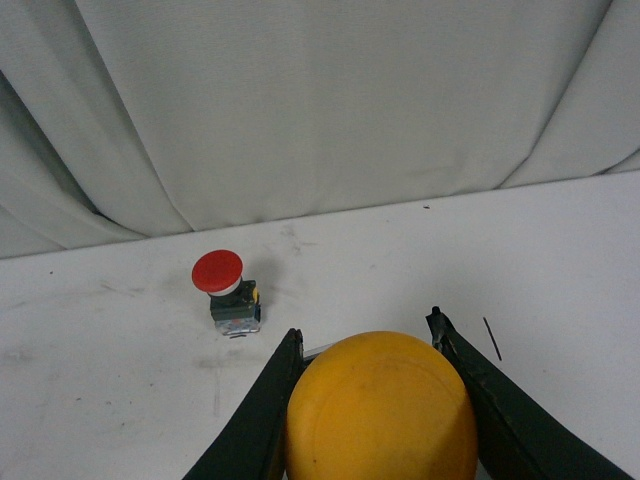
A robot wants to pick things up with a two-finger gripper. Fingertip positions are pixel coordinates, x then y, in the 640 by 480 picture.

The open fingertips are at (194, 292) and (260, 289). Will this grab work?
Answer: Yes

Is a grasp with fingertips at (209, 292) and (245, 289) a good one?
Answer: No

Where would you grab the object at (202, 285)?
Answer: [[192, 308], [261, 275]]

